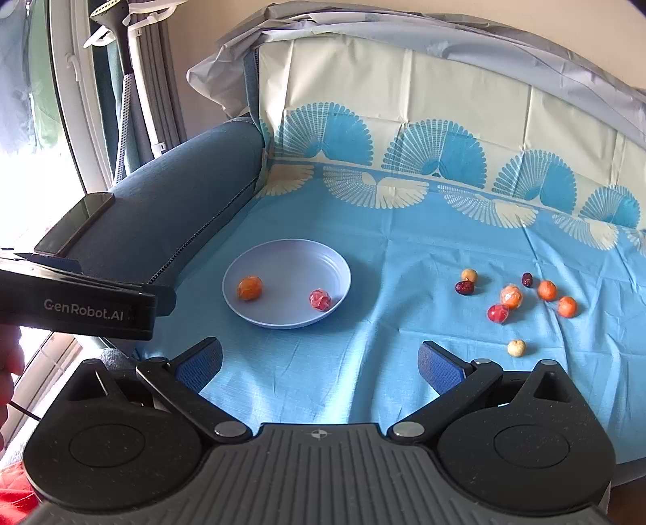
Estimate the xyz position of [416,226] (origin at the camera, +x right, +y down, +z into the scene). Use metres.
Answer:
(0.196, -0.092, 0.596)

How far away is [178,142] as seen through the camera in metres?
1.03

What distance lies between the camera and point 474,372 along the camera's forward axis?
0.268 ft

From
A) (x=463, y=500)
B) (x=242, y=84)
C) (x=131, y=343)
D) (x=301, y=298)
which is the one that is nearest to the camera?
(x=463, y=500)

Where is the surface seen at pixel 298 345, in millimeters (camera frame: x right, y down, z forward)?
(-29, 98, 392)

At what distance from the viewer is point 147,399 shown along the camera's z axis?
76 mm

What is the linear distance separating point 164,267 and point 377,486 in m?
0.50

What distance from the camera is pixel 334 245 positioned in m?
0.56

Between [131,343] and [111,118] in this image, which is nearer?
[131,343]

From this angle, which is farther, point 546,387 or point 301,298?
point 301,298

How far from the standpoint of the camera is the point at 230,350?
0.38m

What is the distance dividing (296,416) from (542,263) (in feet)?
1.75

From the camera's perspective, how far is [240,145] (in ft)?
2.22

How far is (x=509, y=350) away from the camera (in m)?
0.35

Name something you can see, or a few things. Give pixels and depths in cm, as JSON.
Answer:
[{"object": "orange fruit", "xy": [249, 288], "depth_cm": 43.9}, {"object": "red fruit", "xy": [320, 300], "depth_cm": 41.6}, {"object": "blue cloth", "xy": [384, 364], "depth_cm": 36.2}]

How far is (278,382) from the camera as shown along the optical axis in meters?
0.35

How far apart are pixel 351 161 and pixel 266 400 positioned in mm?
615

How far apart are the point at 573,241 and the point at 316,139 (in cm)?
70.0
